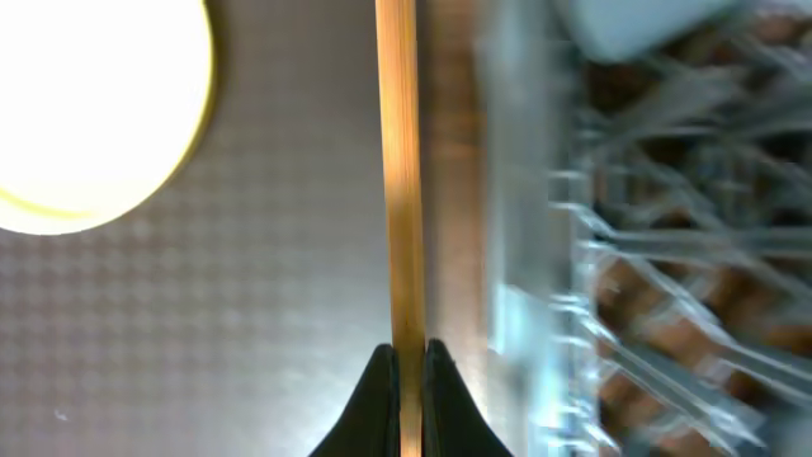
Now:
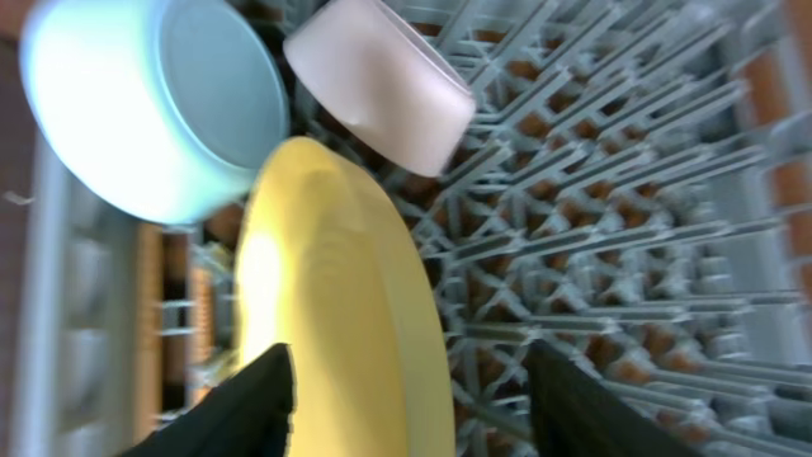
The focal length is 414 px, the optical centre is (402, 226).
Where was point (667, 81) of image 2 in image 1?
out of view
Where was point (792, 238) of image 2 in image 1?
out of view
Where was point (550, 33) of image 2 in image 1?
out of view
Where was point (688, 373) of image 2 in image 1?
out of view
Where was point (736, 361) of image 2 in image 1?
out of view
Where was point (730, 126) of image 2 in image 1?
out of view
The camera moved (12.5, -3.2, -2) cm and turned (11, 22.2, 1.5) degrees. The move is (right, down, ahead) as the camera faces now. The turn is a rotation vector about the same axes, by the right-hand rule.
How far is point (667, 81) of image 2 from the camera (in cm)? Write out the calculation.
Same point in image 1: out of view, so can't triangulate
Depth by eye: about 38.1 cm
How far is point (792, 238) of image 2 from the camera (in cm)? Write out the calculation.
Same point in image 1: out of view, so can't triangulate
Depth by eye: about 31.8 cm
